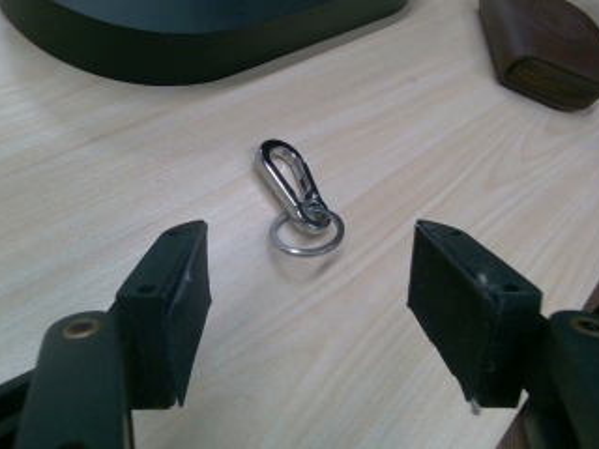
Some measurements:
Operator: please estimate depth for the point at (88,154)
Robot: About 15.9 centimetres
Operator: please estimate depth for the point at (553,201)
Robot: About 23.9 centimetres
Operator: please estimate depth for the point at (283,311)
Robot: About 15.3 centimetres
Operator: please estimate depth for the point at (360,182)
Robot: About 19.9 centimetres
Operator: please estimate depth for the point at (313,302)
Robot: About 15.9 centimetres
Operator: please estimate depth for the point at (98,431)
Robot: About 4.7 centimetres
